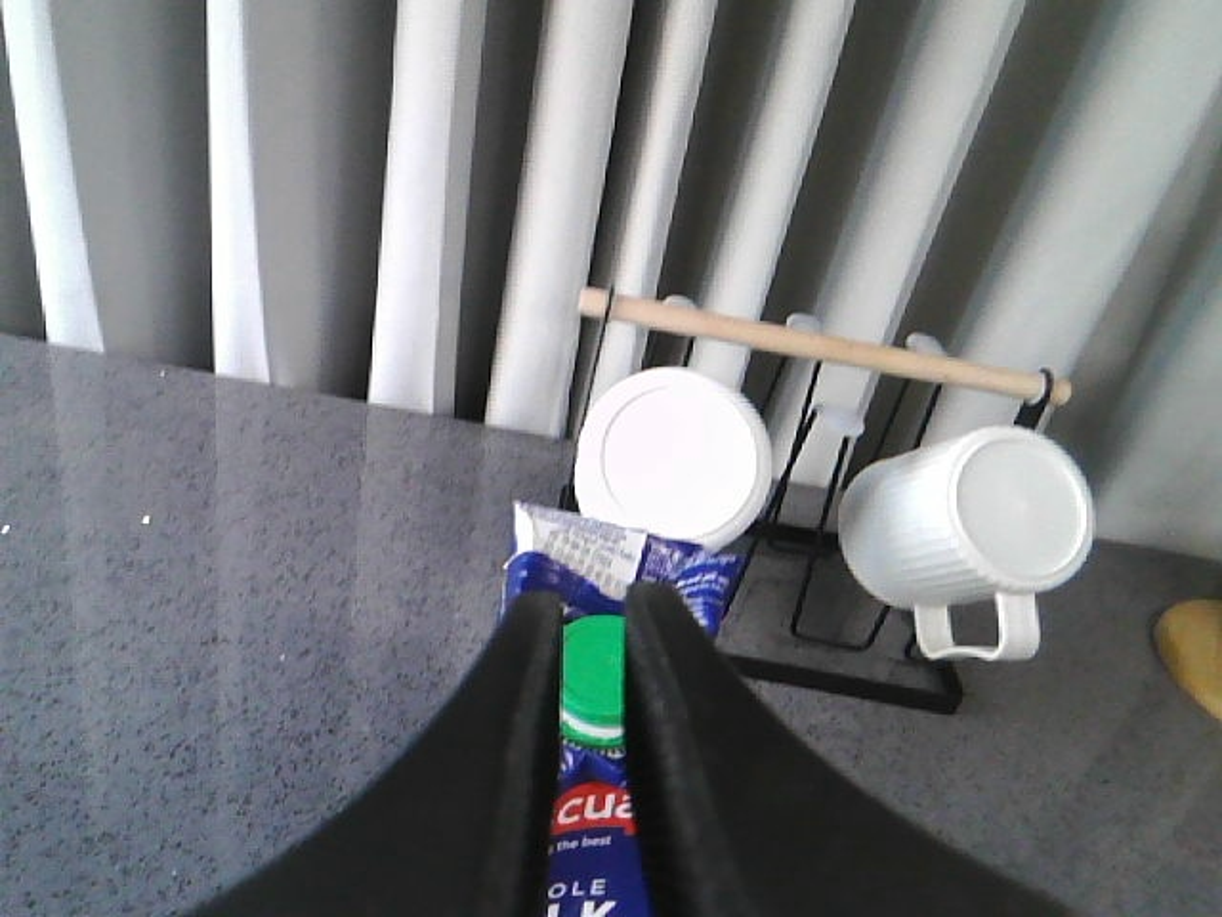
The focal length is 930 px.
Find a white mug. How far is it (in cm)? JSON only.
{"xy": [974, 516], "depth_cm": 41.0}
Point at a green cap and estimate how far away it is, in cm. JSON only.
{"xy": [592, 696], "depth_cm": 21.9}
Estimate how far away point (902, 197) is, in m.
0.533
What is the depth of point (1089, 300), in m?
0.552
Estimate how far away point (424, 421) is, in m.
0.649
